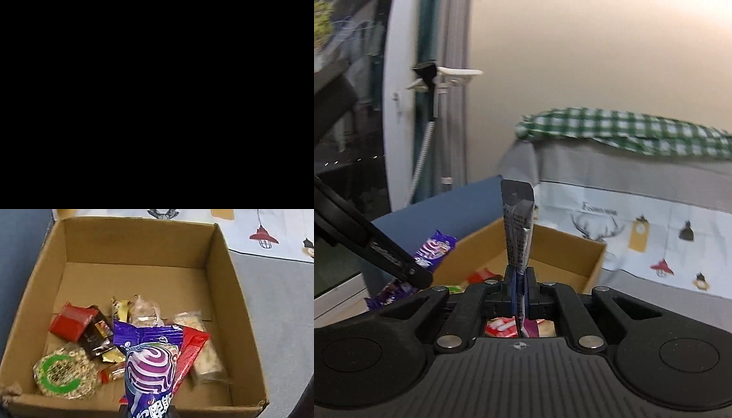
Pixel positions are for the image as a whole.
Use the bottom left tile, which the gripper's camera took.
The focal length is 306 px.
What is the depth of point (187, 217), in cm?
72.1
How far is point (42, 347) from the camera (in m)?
0.42
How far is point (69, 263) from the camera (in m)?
0.55
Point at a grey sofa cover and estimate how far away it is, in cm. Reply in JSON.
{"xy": [288, 294], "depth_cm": 57.5}
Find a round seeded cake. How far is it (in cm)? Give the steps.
Pixel: (64, 372)
Opposite edges: (37, 388), (94, 362)
Span in pixels = sqrt((94 - 37)^2 + (388 - 362)^2) = 63 px
Real span ≈ 8.1 cm
Depth = focal length * real span / span in pixels = 306 * 8.1 / 63 = 39.3 cm
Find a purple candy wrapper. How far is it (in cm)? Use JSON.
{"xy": [152, 368], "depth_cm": 13.2}
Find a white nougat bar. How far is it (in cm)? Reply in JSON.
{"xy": [205, 360], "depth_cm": 39.8}
